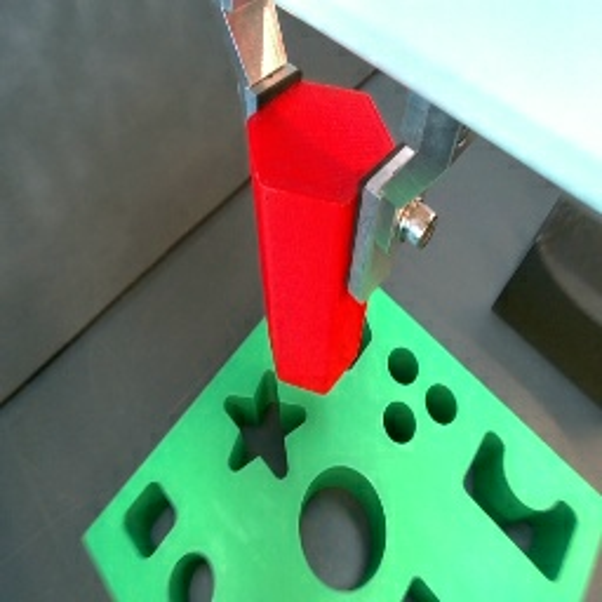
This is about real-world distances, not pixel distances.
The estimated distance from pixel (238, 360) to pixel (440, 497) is 15 cm.
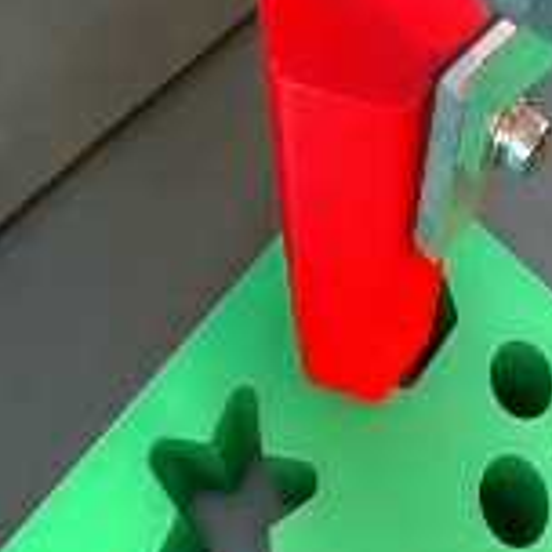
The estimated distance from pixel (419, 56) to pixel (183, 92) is 23 cm.
